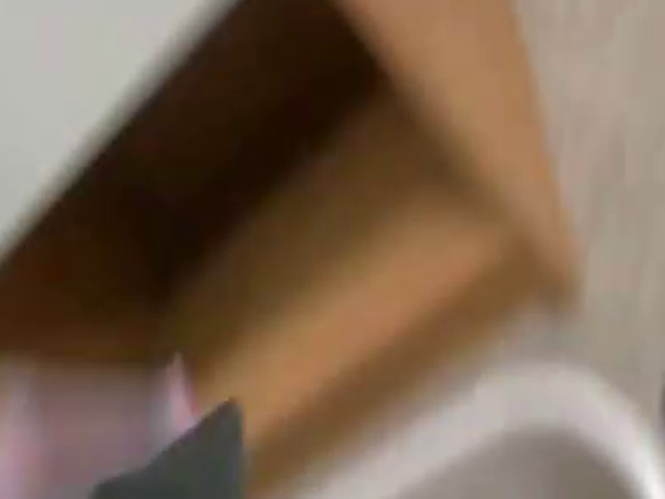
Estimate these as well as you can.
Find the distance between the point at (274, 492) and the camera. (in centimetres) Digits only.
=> 70.4
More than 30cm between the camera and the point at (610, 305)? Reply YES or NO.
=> YES.
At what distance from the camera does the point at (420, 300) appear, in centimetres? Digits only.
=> 59.7
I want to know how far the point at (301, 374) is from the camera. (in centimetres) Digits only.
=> 64.5
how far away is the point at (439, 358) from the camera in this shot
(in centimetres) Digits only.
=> 64.1
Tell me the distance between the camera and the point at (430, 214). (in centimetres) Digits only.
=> 61.7
